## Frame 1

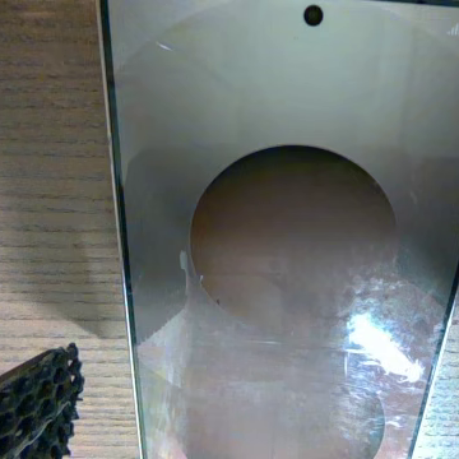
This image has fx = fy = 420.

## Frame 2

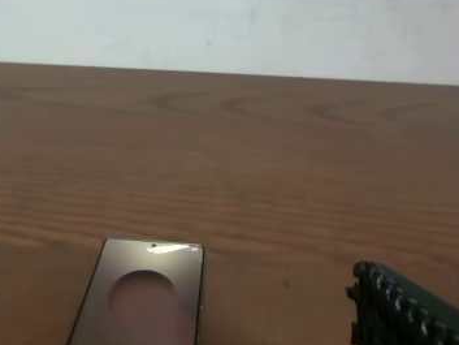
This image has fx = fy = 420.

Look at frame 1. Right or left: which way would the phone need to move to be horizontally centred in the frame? left
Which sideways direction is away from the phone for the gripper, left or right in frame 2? right
